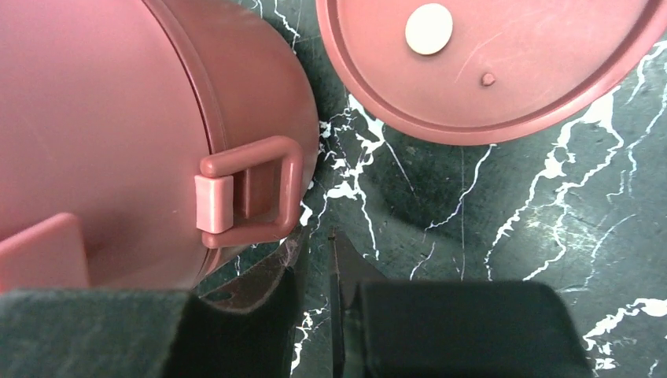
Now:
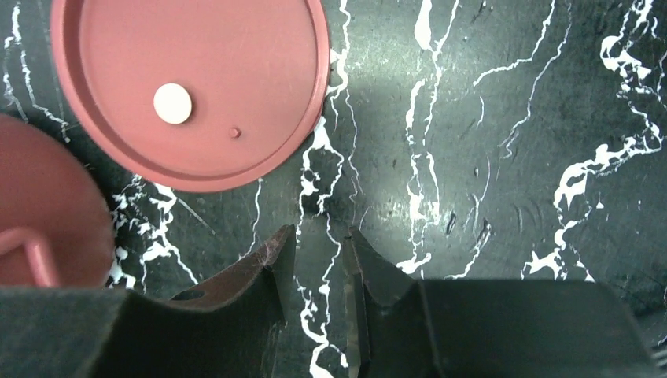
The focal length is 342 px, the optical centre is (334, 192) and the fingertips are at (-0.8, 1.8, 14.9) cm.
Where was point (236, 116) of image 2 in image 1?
[498, 60]
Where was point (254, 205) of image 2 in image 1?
[472, 172]
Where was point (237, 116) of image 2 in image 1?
[499, 60]
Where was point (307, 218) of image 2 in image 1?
[534, 205]
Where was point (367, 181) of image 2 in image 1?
[646, 182]
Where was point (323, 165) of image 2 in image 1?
[587, 146]
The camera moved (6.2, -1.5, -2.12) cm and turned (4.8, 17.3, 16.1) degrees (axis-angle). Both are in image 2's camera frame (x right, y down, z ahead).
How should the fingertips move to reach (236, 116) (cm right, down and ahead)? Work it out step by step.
Same point in image 1: (498, 60)
Lens distortion: small
Corrected for the turn = (498, 60) rotated by (-4.8, -17.3, -16.1) degrees = (349, 78)
Parallax in x = 349 - 236 = 113 px
Pixels from centre = 349 - 334 = 15 px
Depth = (focal length · move right - pixels from centre · move ahead) / parallax = (342 · 6.2 - 15 · (-2.12)) / 113 = (2120.4 - (-31.8)) / 113 = 2152.2 / 113 = 19.0 cm
Right of the camera = (x - centre x) · depth / focal length = (236 - 334) · 19.0 / 342 = -5.4 cm
Down from the camera = (y - centre y) · depth / focal length = (116 - 192) · 19.0 / 342 = -4.2 cm
From the fingertips = (right, down, depth) - fingertips = (-5.4, -4.2, 19.0) - (-0.8, 1.8, 14.9) = (-4.6, -6.0, 4.1) cm
Between the fingers? no
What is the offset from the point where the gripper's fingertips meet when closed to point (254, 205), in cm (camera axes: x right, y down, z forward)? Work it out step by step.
Same point in image 1: (472, 172)
Lens distortion: small
Corrected for the turn = (472, 172) rotated by (-4.8, -17.3, -16.1) degrees = (357, 180)
Parallax in x = 357 - 254 = 103 px
Pixels from centre = 357 - 334 = 23 px
Depth = (focal length · move right - pixels from centre · move ahead) / parallax = (342 · 6.2 - 23 · (-2.12)) / 103 = (2120.4 - (-48.76)) / 103 = 2169.16 / 103 = 21.1 cm
Right of the camera = (x - centre x) · depth / focal length = (254 - 334) · 21.1 / 342 = -4.9 cm
Down from the camera = (y - centre y) · depth / focal length = (205 - 192) · 21.1 / 342 = 0.8 cm
From the fingertips = (right, down, depth) - fingertips = (-4.9, 0.8, 21.1) - (-0.8, 1.8, 14.9) = (-4.1, -1.0, 6.2) cm
Between the fingers? no
